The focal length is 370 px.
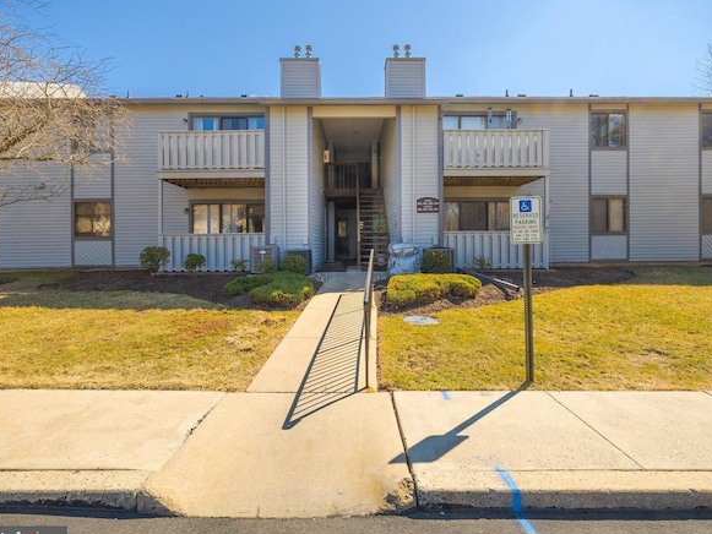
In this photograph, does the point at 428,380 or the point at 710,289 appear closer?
the point at 428,380

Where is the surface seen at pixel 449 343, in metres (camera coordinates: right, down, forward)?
(1.53, 1.25, 6.04)

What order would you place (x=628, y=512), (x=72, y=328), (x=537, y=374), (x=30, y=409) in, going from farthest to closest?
(x=72, y=328), (x=537, y=374), (x=30, y=409), (x=628, y=512)

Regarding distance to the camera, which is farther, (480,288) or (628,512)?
(480,288)

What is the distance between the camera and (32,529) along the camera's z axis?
104 inches

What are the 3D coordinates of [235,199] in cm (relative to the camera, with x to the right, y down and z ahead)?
(-487, -277, 1505)

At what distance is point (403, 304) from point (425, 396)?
391 cm

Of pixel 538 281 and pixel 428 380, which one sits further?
pixel 538 281

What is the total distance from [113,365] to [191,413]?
7.29ft

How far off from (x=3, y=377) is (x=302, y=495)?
4.85 metres

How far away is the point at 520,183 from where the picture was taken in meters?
14.2

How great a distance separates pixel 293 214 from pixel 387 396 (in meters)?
9.21

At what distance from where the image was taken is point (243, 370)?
538 centimetres

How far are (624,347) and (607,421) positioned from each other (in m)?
2.74

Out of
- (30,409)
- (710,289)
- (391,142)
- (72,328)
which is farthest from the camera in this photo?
(391,142)

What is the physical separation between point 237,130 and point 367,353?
11.4 metres

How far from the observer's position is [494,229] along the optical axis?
15.0 meters

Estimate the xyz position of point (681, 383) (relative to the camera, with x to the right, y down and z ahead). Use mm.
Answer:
(4249, 1522, 4724)

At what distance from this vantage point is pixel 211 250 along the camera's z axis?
12717 mm

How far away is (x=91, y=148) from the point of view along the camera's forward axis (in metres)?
10.0

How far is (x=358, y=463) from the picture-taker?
3153 mm

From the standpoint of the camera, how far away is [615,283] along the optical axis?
10.5 m

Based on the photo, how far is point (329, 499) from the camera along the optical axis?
2.79 meters
